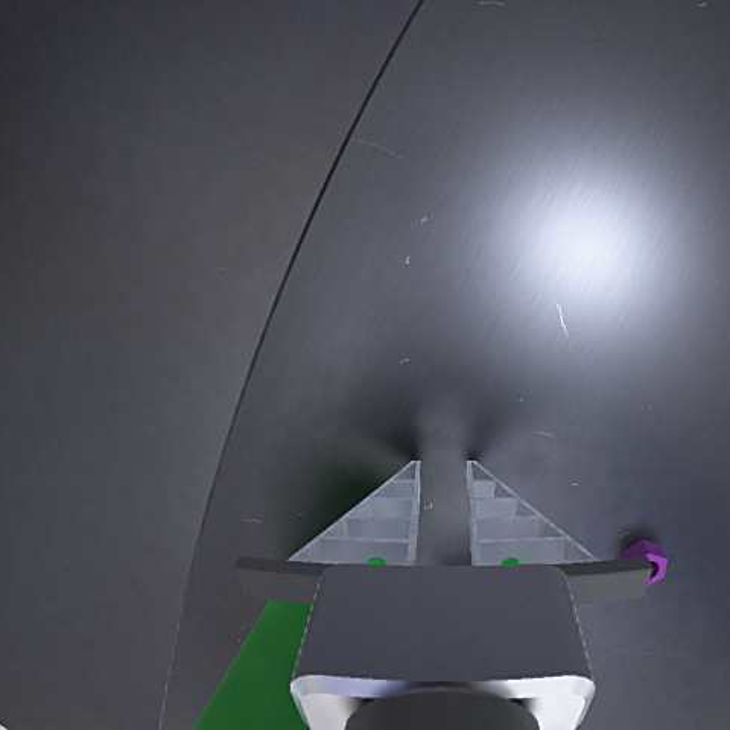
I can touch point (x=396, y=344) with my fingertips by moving 1.7 cm to the left, 4.7 cm up and 0.5 cm forward.
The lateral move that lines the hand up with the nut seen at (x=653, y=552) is 9.1 cm to the right.
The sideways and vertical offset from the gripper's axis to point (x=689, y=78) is 8.5 cm to the right and 14.5 cm up.
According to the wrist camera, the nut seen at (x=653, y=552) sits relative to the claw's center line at 4.3 cm down.
